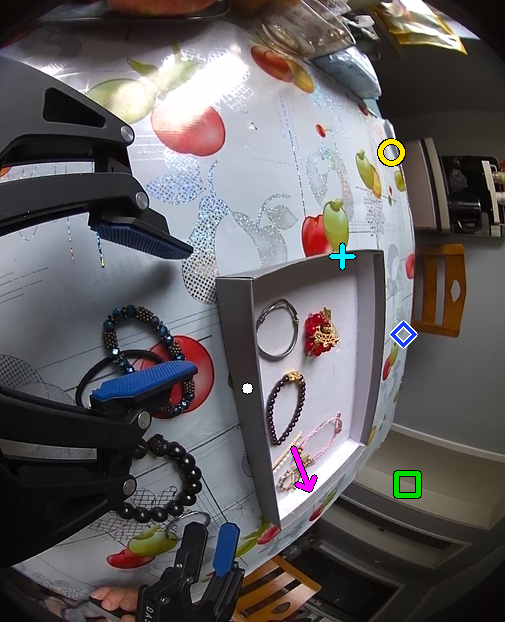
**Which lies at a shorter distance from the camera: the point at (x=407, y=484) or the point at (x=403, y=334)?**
the point at (x=403, y=334)

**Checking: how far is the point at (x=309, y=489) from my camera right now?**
25.3 cm

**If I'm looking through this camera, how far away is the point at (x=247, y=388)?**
14.9 cm

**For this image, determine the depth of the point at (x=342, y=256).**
23.4 cm

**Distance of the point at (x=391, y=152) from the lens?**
34.3 cm

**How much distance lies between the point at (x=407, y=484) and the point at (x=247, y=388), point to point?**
253.5 cm

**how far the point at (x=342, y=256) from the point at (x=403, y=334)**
33.1 cm

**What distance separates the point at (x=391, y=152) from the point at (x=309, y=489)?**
61.1 cm

